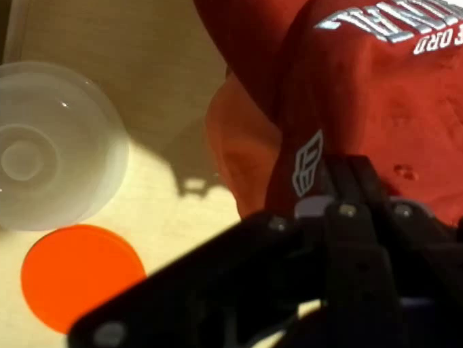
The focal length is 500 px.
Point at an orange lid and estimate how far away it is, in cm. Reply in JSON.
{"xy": [81, 276], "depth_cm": 61.3}
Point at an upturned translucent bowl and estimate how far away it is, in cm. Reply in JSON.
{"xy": [35, 146], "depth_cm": 52.4}
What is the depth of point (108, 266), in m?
0.612
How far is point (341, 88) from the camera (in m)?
0.176
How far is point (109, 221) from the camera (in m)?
0.612
